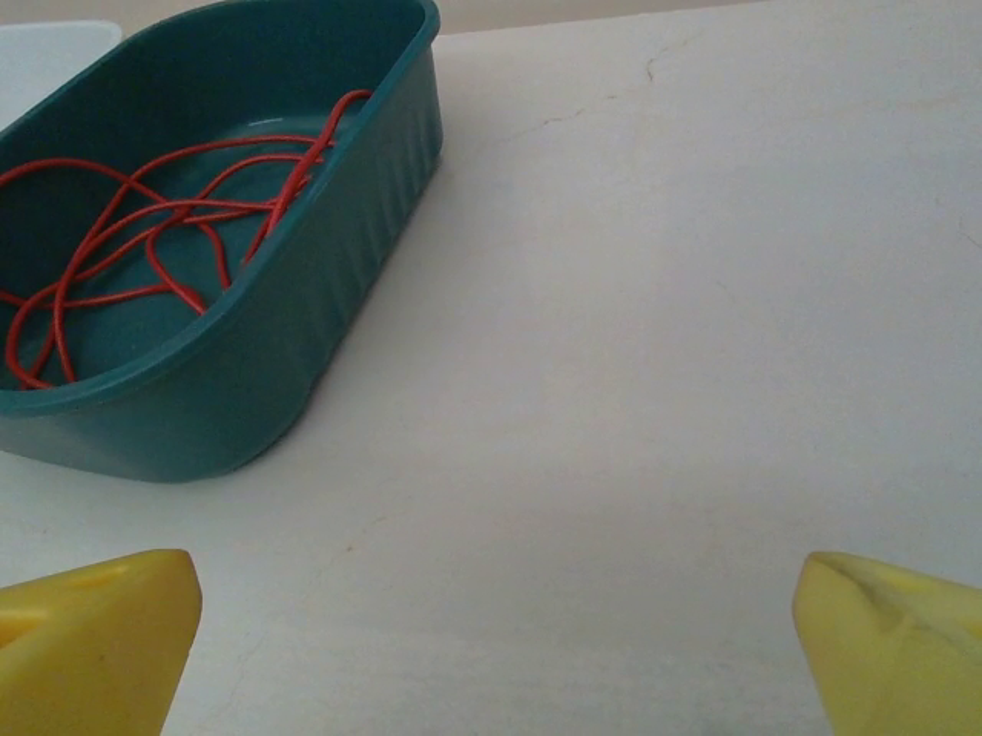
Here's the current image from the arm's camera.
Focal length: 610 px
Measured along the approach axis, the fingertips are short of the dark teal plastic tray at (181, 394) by 0.067m.
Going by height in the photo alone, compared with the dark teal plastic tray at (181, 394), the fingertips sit lower.
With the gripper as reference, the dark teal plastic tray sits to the left.
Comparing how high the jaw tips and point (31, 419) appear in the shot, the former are lower.
